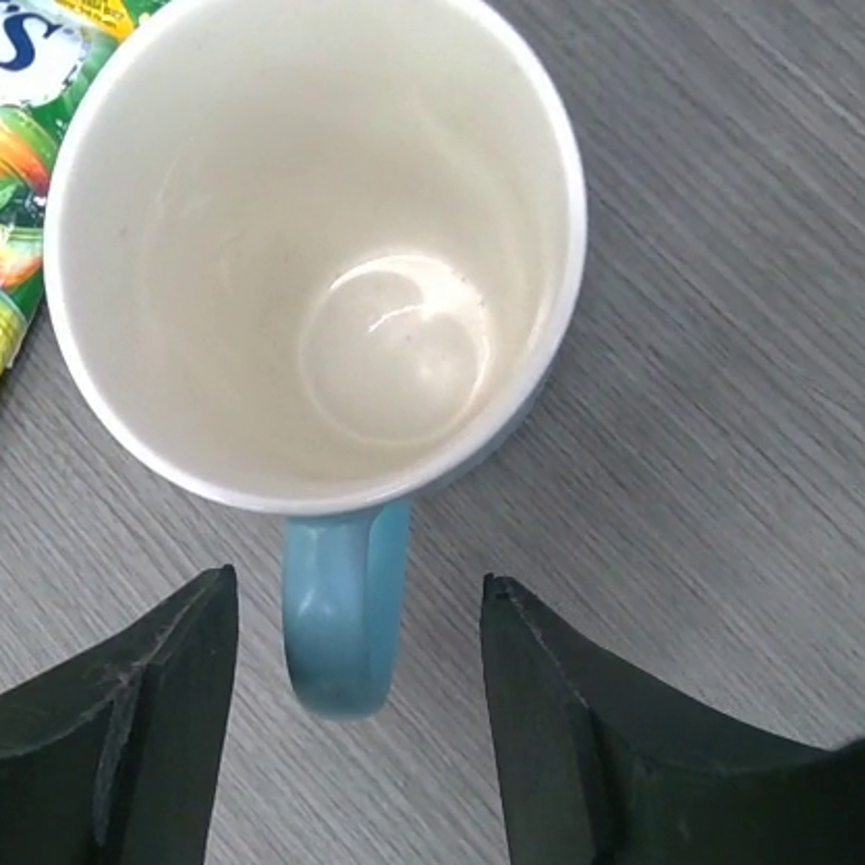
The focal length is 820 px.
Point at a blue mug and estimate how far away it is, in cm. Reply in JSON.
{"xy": [318, 218], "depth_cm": 17.1}
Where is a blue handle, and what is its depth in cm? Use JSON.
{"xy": [347, 561], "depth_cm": 12.3}
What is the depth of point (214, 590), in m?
0.130
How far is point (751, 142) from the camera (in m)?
0.201
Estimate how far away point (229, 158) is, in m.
0.146
